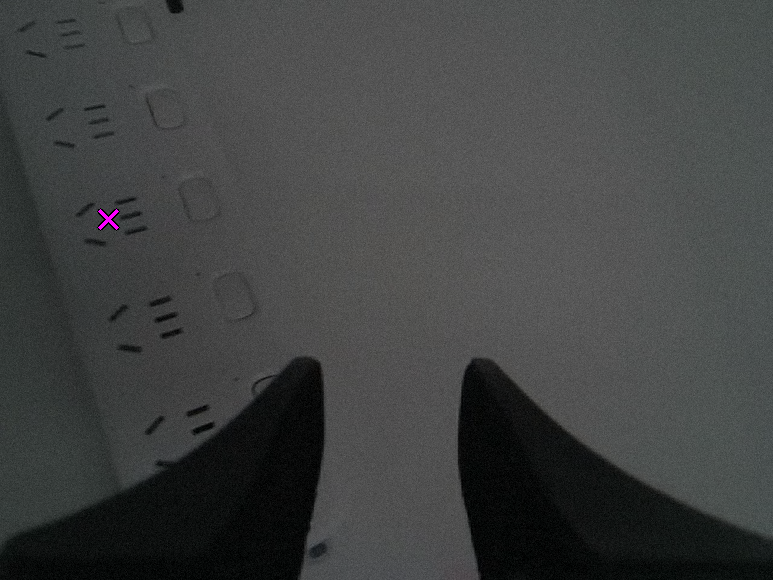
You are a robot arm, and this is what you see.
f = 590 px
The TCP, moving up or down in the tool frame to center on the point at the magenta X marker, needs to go 1.0 cm up.
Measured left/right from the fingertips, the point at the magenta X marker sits 10.5 cm left.
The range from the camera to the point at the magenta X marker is 22.7 cm.
